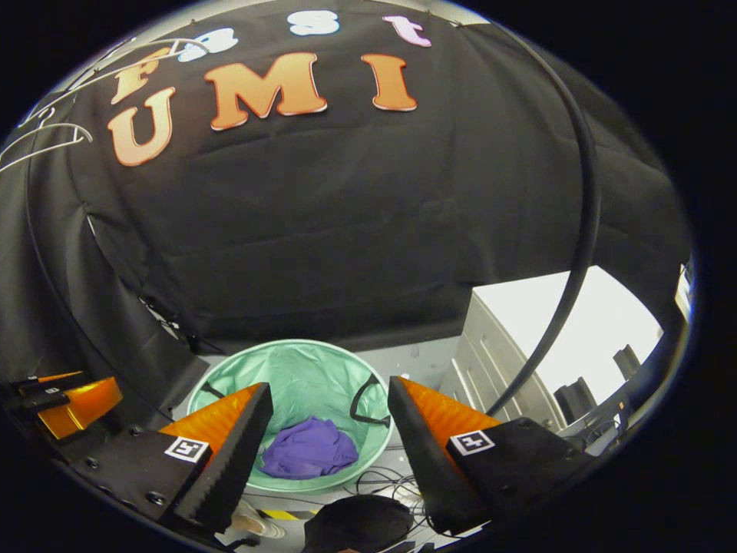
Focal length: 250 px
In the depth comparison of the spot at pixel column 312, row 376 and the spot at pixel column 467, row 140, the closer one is the spot at pixel column 312, row 376.
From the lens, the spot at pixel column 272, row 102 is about 0.533 meters away.
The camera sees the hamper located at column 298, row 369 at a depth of 0.601 meters.
